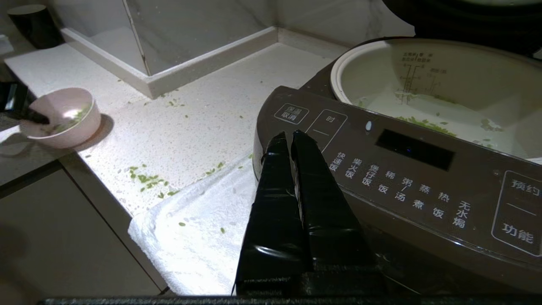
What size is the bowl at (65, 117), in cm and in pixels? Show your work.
Physical size ~ 13.3 cm
Edge pixels: (24, 135), (97, 105)
Size in the image = sqrt((97 - 24)**2 + (135 - 105)**2) = 79 px
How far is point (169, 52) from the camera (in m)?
0.575
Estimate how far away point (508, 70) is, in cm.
31.2
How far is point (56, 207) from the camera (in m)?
0.567
